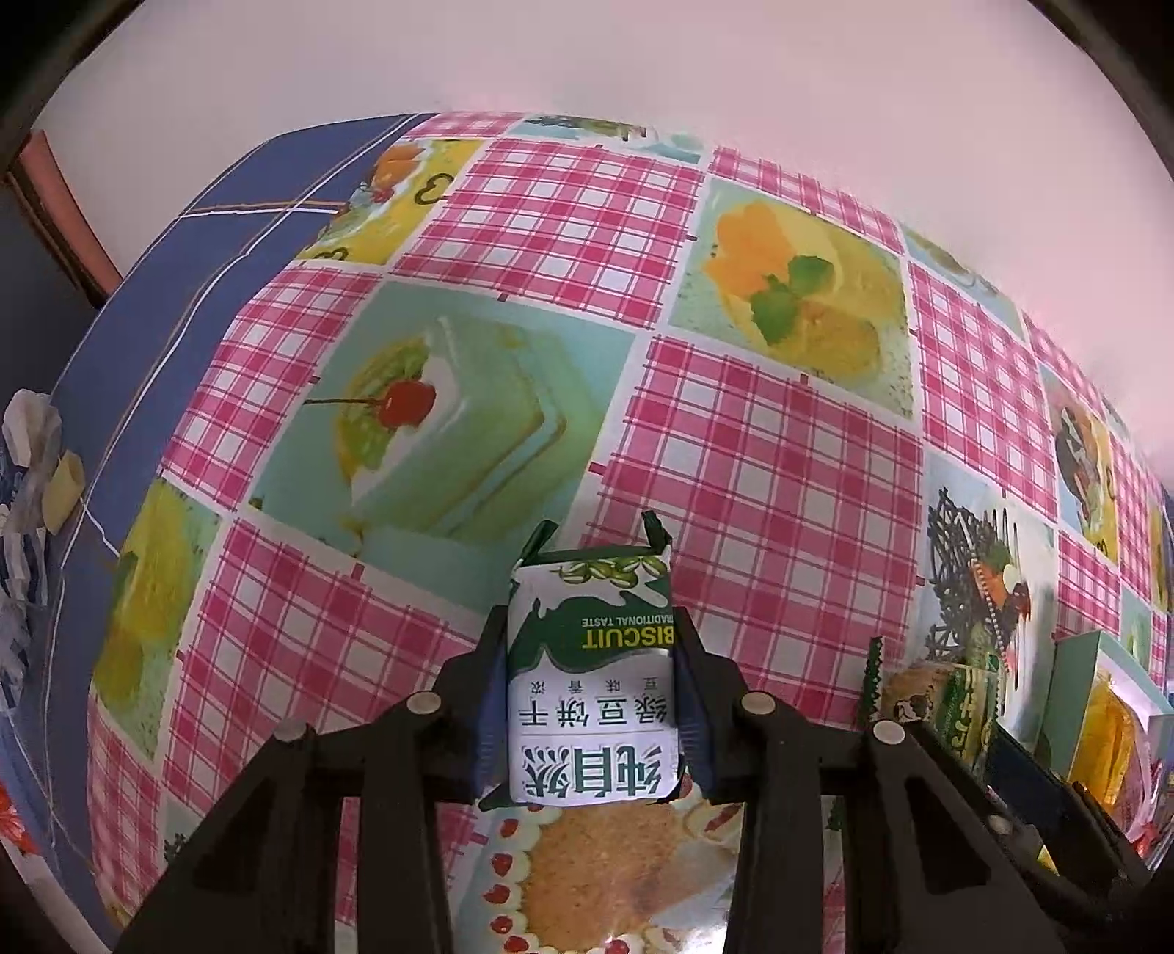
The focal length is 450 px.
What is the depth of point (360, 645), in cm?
12.3
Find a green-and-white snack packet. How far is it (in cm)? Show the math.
Position in the image: (588, 634)
Endpoints: (507, 661), (670, 656)
Size in the image = sqrt((670 - 507)^2 + (661 - 656)^2) = 163 px
Actual size: about 3.7 cm
Depth = focal length * actual size / size in the image = 450 * 3.7 / 163 = 10.2 cm
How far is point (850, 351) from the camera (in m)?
0.16
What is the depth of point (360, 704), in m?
0.12
